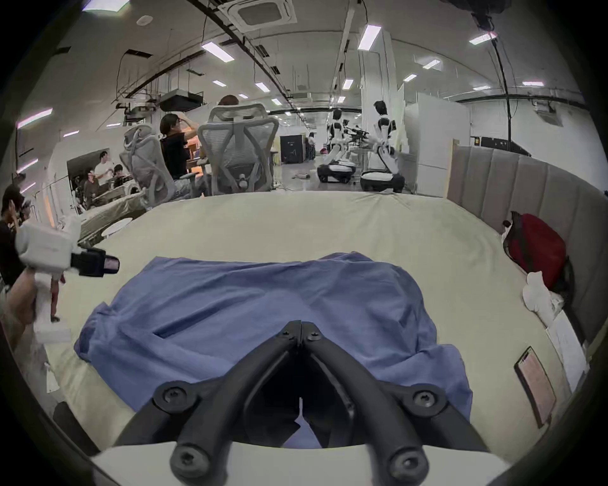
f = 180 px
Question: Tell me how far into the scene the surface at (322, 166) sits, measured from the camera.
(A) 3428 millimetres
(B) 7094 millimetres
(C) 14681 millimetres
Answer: (A) 3428 millimetres

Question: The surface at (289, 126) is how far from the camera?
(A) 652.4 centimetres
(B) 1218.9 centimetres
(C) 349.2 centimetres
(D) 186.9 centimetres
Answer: (A) 652.4 centimetres

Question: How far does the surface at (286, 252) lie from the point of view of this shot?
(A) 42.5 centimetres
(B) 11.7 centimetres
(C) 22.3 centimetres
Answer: (A) 42.5 centimetres

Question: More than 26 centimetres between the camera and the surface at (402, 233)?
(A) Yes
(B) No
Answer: (A) Yes

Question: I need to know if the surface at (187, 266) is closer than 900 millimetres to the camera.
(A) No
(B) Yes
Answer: (B) Yes

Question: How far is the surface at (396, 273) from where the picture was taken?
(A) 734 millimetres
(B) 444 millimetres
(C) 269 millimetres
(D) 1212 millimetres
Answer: (C) 269 millimetres

